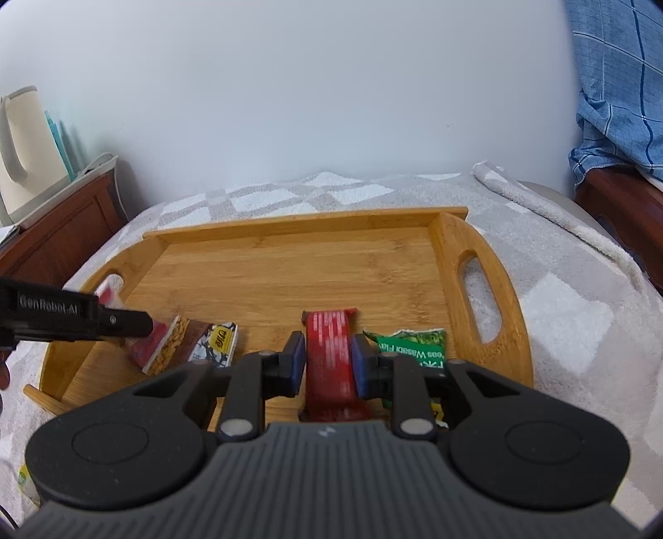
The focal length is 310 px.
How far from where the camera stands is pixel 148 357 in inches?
7.32

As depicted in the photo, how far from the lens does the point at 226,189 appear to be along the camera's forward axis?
1.840 feet

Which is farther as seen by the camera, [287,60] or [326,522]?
[287,60]

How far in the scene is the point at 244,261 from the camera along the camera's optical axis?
289 mm

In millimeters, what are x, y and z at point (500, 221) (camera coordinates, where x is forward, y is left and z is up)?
(313, -198, 48)

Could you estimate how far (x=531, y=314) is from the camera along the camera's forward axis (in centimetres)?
19.4

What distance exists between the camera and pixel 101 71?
1.457ft

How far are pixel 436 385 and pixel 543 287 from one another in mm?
198

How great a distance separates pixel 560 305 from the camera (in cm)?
19.4

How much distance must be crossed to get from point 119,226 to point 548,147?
2.934 ft

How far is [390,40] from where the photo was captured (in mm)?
393

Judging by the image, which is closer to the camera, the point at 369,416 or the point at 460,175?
the point at 369,416

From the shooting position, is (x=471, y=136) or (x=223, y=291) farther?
(x=471, y=136)

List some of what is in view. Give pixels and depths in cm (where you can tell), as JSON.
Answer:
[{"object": "checked blanket", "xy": [560, 315], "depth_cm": 18.7}, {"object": "green pea packet", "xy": [414, 348]}, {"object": "red snack bar", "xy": [332, 353], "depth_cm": 16.8}]

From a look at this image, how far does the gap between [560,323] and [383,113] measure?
16.71 inches

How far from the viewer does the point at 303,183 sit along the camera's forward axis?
510 mm

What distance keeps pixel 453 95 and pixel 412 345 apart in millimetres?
453

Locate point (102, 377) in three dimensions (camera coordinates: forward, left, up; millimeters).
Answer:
(186, 179, -91)
